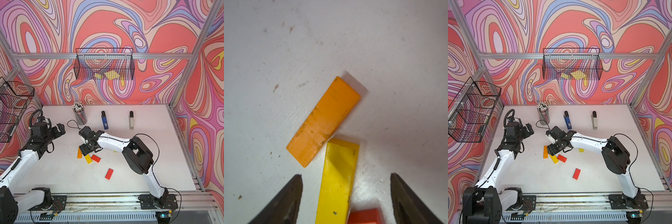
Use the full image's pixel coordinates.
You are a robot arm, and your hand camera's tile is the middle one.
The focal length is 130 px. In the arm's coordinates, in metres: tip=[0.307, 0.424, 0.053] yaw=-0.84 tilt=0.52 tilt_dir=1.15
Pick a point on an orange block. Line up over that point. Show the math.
Orange block: pixel (324, 121)
Where the gripper would land: (356, 166)
Error right in the image ≈ -0.031 m
Error up in the image ≈ 0.037 m
Image right, in the arm's axes = (cos(yaw), sin(yaw)) = (cos(-0.84), sin(-0.84)) = (0.667, -0.745)
Image up, in the arm's axes = (-sin(yaw), cos(yaw)) = (0.745, 0.667)
Move = error right × image right + error up × image up = -0.031 × (0.667, -0.745) + 0.037 × (0.745, 0.667) = (0.007, 0.048) m
New position = tip + move = (0.307, 0.424) + (0.007, 0.048) = (0.314, 0.472) m
Length of the move = √(0.007² + 0.048²) = 0.049 m
Already lined up (within 0.02 m)? 0.049 ≥ 0.02, so no
